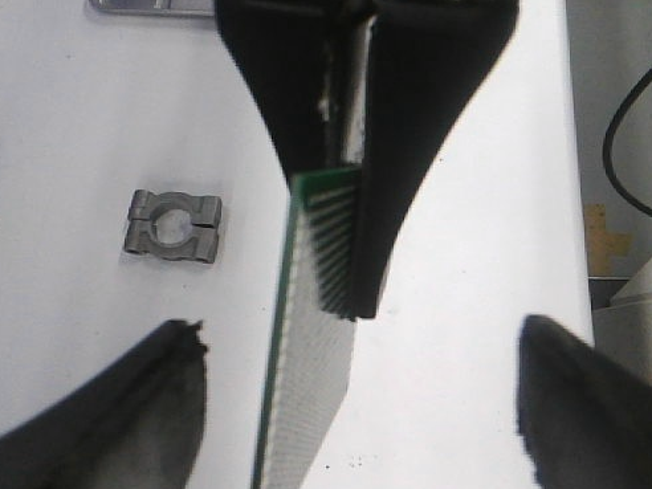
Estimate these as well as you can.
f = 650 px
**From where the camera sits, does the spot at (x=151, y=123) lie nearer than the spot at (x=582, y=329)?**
No

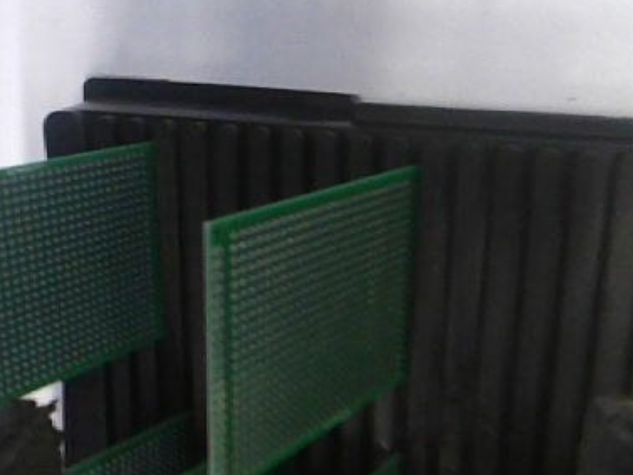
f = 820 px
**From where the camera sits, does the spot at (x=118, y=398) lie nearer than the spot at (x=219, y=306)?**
No

